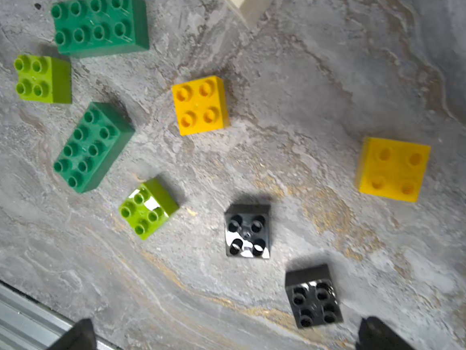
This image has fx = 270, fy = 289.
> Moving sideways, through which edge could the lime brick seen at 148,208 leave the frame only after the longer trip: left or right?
right
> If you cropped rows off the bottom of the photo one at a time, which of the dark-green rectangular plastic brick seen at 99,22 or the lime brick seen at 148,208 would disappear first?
the lime brick
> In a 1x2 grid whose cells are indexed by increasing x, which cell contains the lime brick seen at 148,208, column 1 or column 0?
column 0
